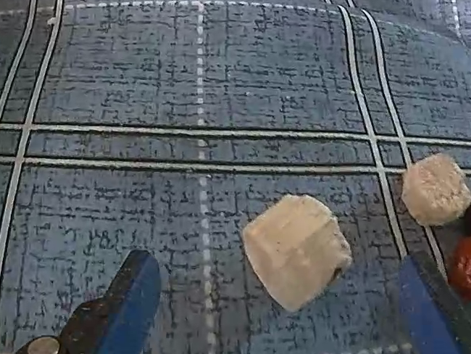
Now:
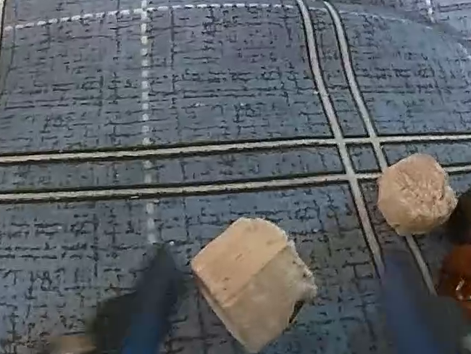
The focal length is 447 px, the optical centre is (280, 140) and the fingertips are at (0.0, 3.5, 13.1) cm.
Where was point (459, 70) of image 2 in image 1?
out of view
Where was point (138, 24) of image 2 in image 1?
[195, 15]
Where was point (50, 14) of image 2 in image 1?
out of view
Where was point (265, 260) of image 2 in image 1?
[311, 231]
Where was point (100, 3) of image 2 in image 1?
out of view
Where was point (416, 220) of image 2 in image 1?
[435, 212]
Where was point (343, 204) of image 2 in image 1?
[372, 192]
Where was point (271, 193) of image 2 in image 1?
[310, 177]
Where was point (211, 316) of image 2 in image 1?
[254, 280]
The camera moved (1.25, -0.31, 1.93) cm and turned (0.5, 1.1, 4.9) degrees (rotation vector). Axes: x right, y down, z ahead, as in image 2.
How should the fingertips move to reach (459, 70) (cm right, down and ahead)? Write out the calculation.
Match in image 1: out of view, so can't triangulate
Depth by eye ≈ 20.1 cm
Right of the camera ≈ 8.6 cm
Down from the camera ≈ -3.3 cm
From the fingertips = (right, down, depth) - fingertips = (8.6, -3.3, 20.1) - (0.0, 3.5, 13.1) = (8.6, -6.8, 7.0) cm
Between the fingers? no
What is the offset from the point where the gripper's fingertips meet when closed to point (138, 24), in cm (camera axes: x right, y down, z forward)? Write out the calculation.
Match in image 1: (195, 15)
Lens distortion: too large to triangulate
Depth by eye ≈ 17.7 cm
Right of the camera ≈ -6.0 cm
Down from the camera ≈ -4.9 cm
From the fingertips = (right, down, depth) - fingertips = (-6.0, -4.9, 17.7) - (0.0, 3.5, 13.1) = (-6.0, -8.4, 4.6) cm
Between the fingers? no
